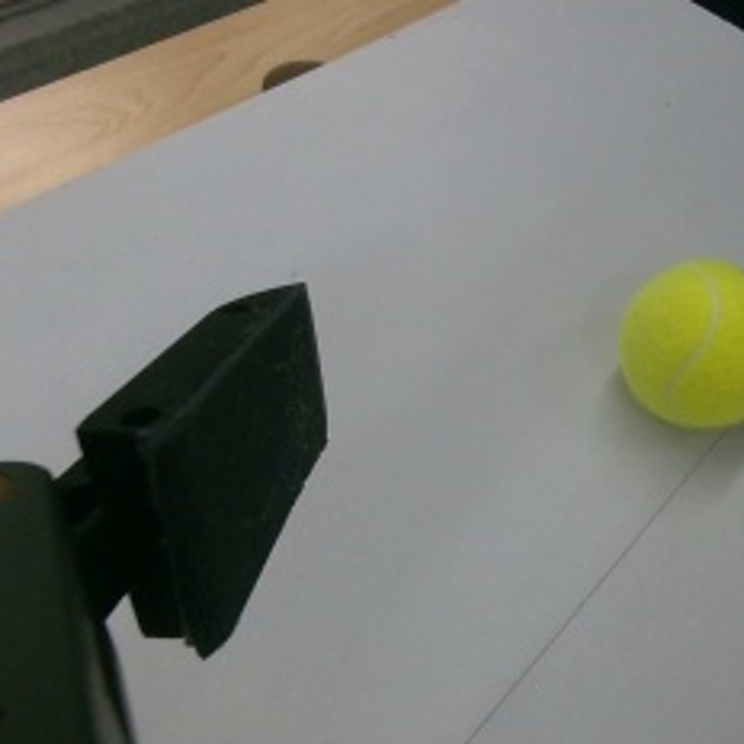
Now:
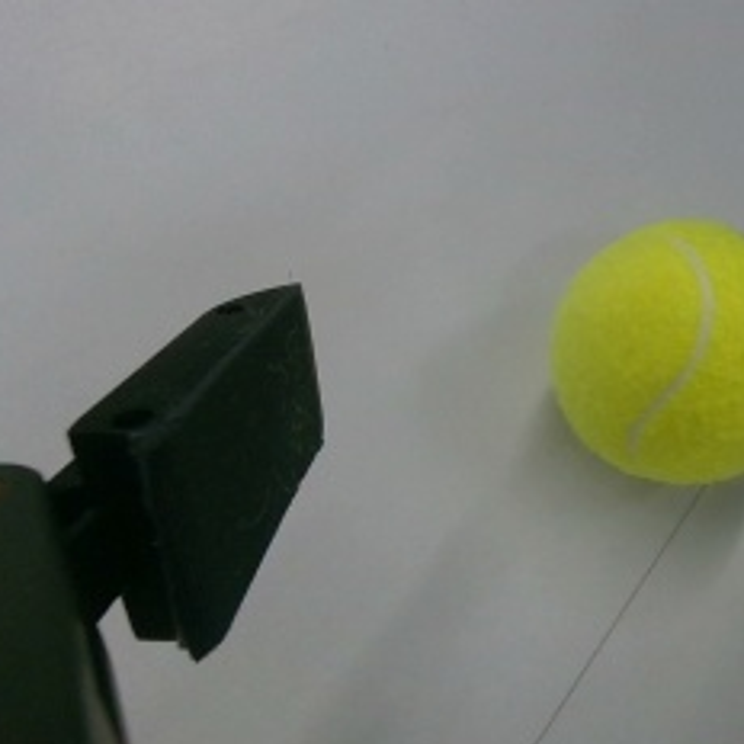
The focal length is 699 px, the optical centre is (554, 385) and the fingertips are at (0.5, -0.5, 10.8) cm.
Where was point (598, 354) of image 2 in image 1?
[649, 336]
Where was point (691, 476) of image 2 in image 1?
[706, 419]
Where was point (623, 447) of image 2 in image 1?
[663, 396]
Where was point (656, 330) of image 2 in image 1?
[683, 322]
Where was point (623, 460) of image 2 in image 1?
[663, 407]
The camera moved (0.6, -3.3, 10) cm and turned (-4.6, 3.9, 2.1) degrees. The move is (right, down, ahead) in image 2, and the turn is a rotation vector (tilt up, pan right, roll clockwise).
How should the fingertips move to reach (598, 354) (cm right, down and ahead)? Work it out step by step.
Same point in image 1: (649, 336)
Lens distortion: small
Corrected for the turn = (649, 336) rotated by (4.6, -3.9, -2.1) degrees = (599, 277)
Disparity in y = 277 - 354 = -77 px
Pixels from centre = 277 - 385 = -108 px
Depth = (focal length * move down - pixels from centre * move ahead) / disparity = (699 * (-3.3) - (-108) * 10) / (-77) = (-2306.7 - (-1080)) / (-77) = -1226.7 / (-77) = 15.9 cm
Right of the camera = (x - centre x) * depth / focal length = (598 - 554) * 15.9 / 699 = 1.0 cm
Down from the camera = (y - centre y) * depth / focal length = (354 - 385) * 15.9 / 699 = -0.7 cm
From the fingertips = (right, down, depth) - fingertips = (1.0, -0.7, 15.9) - (0.5, -0.5, 10.8) = (0.5, -0.2, 5.1) cm
If I closed now, would that point be between the fingertips? no
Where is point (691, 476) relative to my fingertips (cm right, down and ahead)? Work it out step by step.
Same point in image 1: (706, 419)
Lens distortion: small
Corrected for the turn = (706, 419) rotated by (4.6, -3.9, -2.1) degrees = (657, 358)
Disparity in y = 358 - 476 = -118 px
Pixels from centre = 358 - 385 = -27 px
Depth = (focal length * move down - pixels from centre * move ahead) / disparity = (699 * (-3.3) - (-27) * 10) / (-118) = (-2306.7 - (-270)) / (-118) = -2036.7 / (-118) = 17.3 cm
Right of the camera = (x - centre x) * depth / focal length = (691 - 554) * 17.3 / 699 = 3.4 cm
Down from the camera = (y - centre y) * depth / focal length = (476 - 385) * 17.3 / 699 = 2.3 cm
From the fingertips = (right, down, depth) - fingertips = (3.4, 2.3, 17.3) - (0.5, -0.5, 10.8) = (2.9, 2.8, 6.5) cm
If I closed now, would that point be between the fingertips? no
